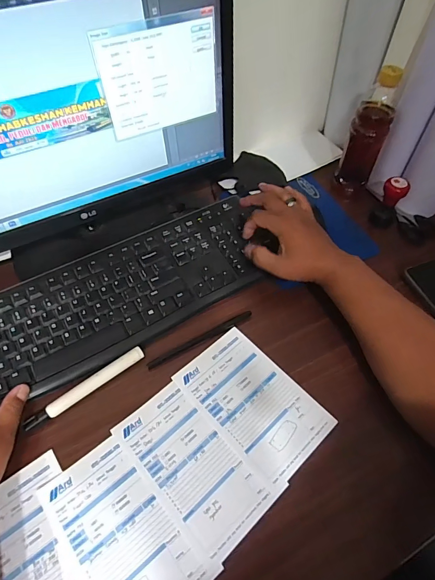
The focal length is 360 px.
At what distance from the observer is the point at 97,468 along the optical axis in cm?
36.8

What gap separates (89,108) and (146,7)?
110 millimetres

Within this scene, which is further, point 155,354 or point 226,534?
point 155,354

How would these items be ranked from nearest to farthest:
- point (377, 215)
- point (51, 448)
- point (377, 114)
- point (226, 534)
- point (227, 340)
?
point (226, 534), point (51, 448), point (227, 340), point (377, 114), point (377, 215)

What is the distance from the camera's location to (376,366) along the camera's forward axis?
15.81 inches

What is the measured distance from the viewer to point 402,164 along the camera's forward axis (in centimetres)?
56.1

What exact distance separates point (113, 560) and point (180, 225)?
1.312 ft

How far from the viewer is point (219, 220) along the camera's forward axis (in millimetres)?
537

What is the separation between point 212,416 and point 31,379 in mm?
210

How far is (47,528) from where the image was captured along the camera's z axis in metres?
0.338

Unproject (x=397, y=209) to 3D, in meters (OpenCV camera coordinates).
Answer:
(0.297, -0.132, 0.587)

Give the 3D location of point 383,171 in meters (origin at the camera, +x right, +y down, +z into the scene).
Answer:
(0.274, -0.196, 0.590)

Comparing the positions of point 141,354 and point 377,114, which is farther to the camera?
point 377,114

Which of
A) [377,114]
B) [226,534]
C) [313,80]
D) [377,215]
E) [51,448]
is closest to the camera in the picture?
[226,534]

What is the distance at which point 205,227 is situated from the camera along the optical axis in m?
0.529

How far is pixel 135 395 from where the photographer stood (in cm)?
40.9

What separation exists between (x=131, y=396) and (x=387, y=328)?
11.54 inches

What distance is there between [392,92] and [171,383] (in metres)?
0.517

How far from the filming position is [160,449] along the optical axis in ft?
1.242

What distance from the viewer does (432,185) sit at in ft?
1.805

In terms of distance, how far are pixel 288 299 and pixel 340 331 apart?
0.079 metres

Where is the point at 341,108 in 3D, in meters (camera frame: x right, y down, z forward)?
(0.222, -0.323, 0.635)

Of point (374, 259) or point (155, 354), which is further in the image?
point (374, 259)
